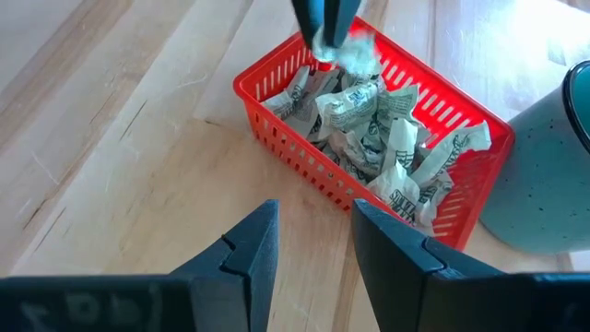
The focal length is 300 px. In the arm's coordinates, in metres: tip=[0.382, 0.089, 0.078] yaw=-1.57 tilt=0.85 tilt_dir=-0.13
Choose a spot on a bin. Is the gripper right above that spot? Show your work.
Bin: at (276, 138)
Where the gripper would land: (289, 259)
Offset right in the picture ≈ -0.013 m
Offset up in the picture ≈ 0.063 m
Picture right, in the arm's axes = (cos(yaw), sin(yaw)) = (cos(-1.57), sin(-1.57)) = (0.001, -1.000)
Picture up, in the arm's axes = (-sin(yaw), cos(yaw)) = (1.000, 0.001)
Move = offset right · picture right + offset up · picture up = -0.013 · (0.001, -1.000) + 0.063 · (1.000, 0.001) = (0.063, 0.013) m
Target = tip + move = (0.382, 0.089) + (0.063, 0.013) = (0.445, 0.102) m
Length of the move = √(0.063² + 0.013²) = 0.064 m
Lined up (within 0.02 m)? 0.064 ≥ 0.02, so no
